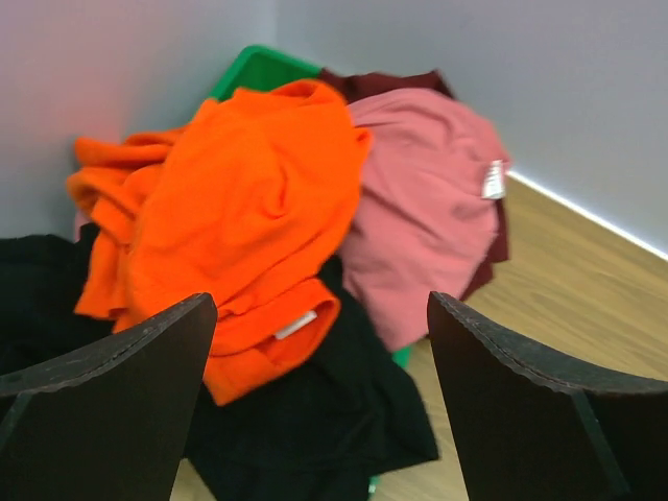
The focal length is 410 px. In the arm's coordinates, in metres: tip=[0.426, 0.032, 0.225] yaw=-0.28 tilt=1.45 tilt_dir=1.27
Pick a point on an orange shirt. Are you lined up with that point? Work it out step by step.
Orange shirt: pixel (231, 206)
Going straight down, the gripper lands at: (297, 367)
Gap right in the image ≈ -0.044 m
Gap up in the image ≈ 0.081 m
Image right, in the arm's axes = (cos(yaw), sin(yaw)) = (cos(-0.28), sin(-0.28)) = (0.961, -0.276)
Image up, in the arm's axes = (-sin(yaw), cos(yaw)) = (0.276, 0.961)
Move = gap right × image right + gap up × image up = -0.044 × (0.961, -0.276) + 0.081 × (0.276, 0.961) = (-0.020, 0.090) m
Target = tip + move = (0.426, 0.032) + (-0.020, 0.090) = (0.406, 0.122) m
Length of the move = √((-0.020)² + 0.090²) = 0.092 m
Lined up (within 0.02 m)? 0.092 ≥ 0.02, so no
